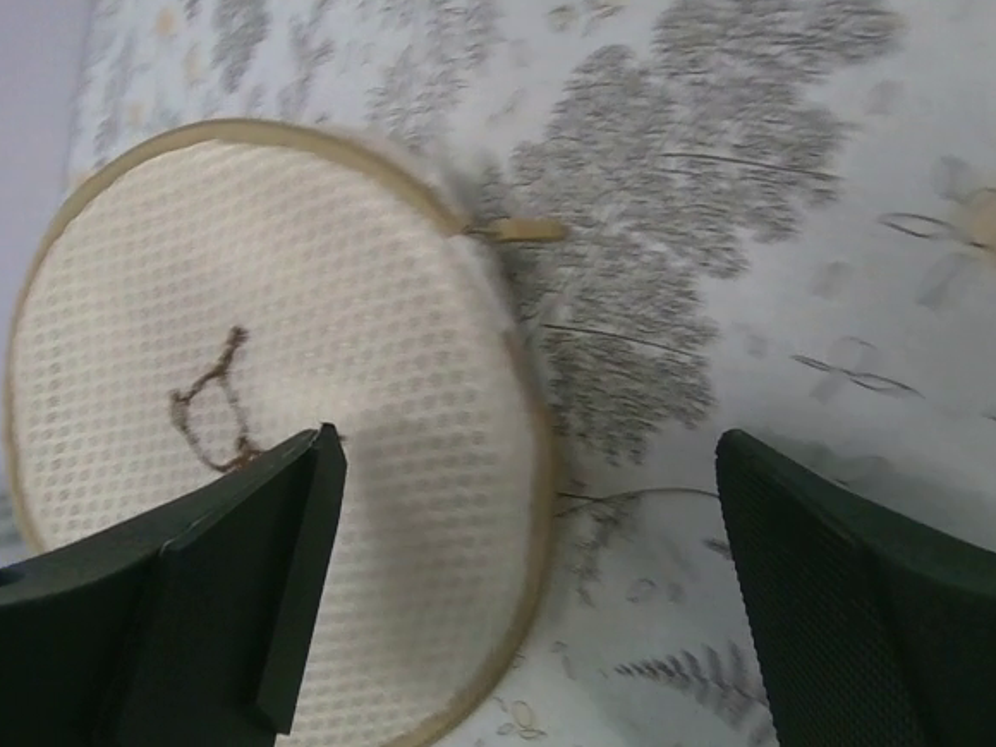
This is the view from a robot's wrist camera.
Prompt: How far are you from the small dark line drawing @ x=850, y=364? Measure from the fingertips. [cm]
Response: 6.3 cm

